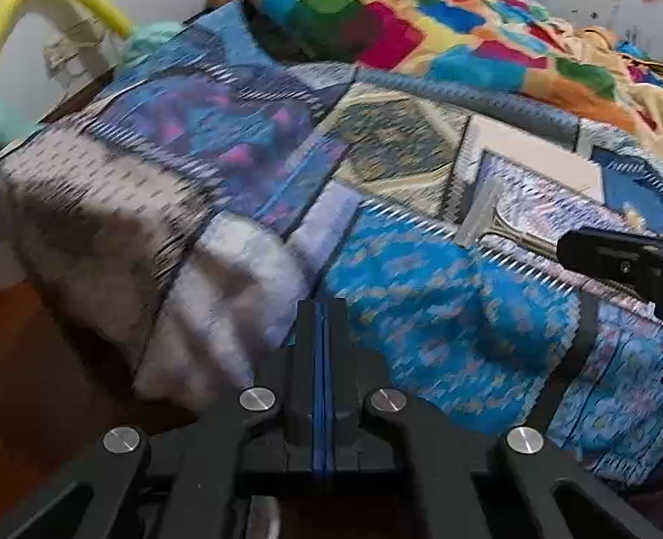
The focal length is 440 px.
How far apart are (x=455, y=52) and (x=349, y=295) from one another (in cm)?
56.5

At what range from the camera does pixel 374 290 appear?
37.5cm

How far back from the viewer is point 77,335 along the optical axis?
62.1 centimetres

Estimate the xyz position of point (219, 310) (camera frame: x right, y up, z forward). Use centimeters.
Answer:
(-9.4, -3.6, 36.3)

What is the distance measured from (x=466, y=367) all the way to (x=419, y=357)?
2.02 inches

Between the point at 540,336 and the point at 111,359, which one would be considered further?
the point at 111,359

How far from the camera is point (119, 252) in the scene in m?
0.350

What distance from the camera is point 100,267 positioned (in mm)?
369

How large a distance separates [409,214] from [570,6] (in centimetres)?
177.3

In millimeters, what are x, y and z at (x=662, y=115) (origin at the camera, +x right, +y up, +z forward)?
(719, 296, 696)

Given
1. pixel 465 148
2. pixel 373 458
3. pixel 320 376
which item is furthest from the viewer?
pixel 465 148

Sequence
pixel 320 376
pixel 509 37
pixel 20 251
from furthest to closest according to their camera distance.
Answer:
pixel 509 37 → pixel 20 251 → pixel 320 376

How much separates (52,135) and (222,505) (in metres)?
0.472

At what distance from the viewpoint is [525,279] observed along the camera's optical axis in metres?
0.407

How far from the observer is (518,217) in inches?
18.10

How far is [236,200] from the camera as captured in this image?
1.272 ft

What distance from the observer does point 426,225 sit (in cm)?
43.2

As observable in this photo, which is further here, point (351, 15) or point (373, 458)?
point (351, 15)

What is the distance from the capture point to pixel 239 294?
0.361 meters

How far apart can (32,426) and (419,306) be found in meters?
0.713

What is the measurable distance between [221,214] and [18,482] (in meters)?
0.656

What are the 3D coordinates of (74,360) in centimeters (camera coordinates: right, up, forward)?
(-48.7, -19.1, 72.2)

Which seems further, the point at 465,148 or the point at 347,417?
the point at 465,148
